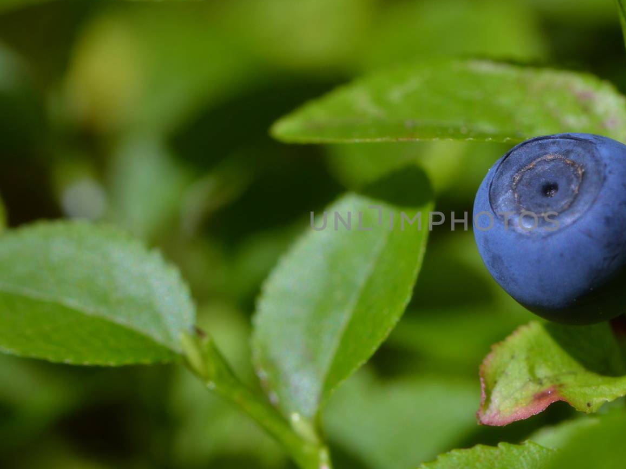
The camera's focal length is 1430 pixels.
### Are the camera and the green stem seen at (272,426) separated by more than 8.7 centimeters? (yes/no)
No.

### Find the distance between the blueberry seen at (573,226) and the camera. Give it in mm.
53 millimeters.

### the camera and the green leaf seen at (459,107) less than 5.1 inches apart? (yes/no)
Yes.

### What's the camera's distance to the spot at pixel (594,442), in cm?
4.6 centimeters.

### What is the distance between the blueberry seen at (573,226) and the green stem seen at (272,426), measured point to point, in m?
0.020 meters.

